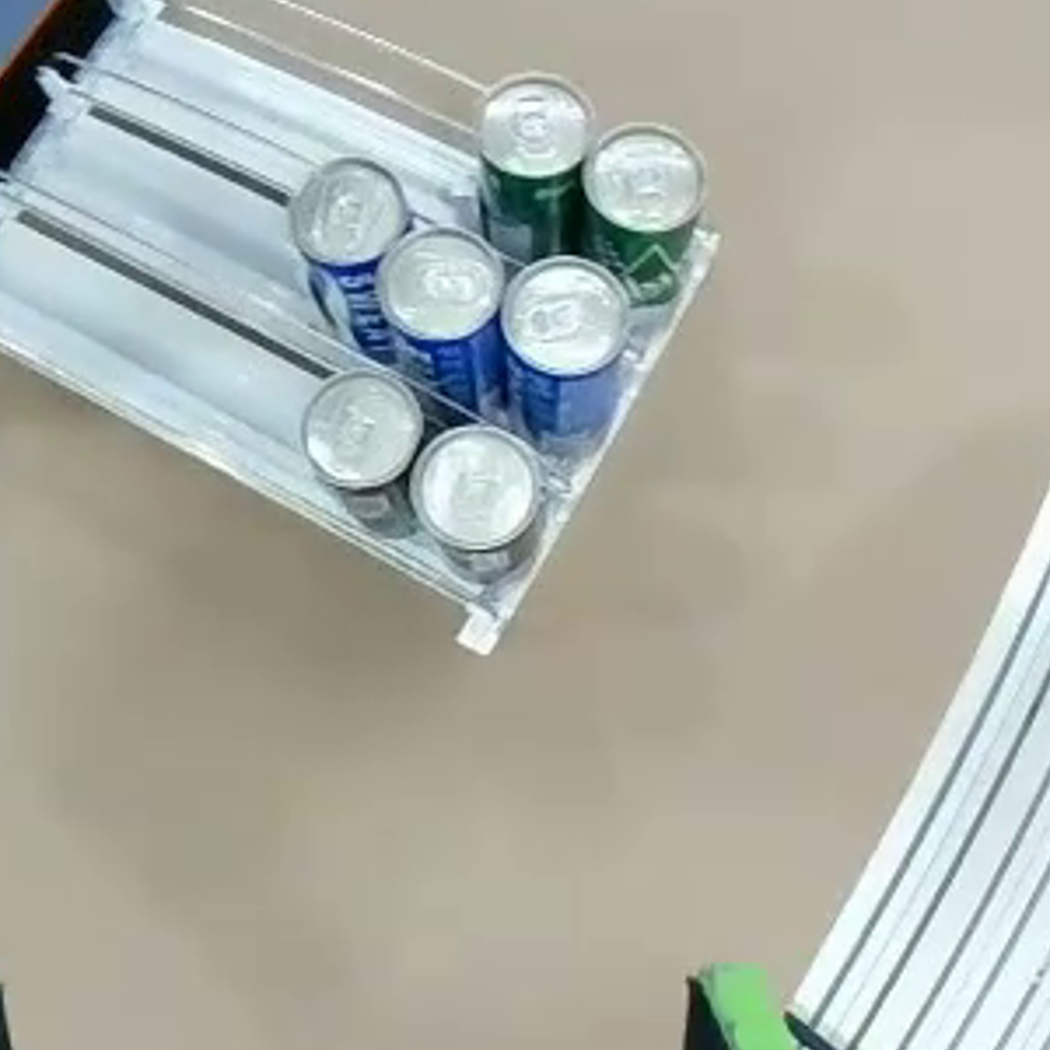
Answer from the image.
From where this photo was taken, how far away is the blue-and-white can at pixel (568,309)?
19.6 inches
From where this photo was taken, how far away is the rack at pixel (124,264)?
26.7 inches
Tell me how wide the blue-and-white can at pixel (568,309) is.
1.8 inches
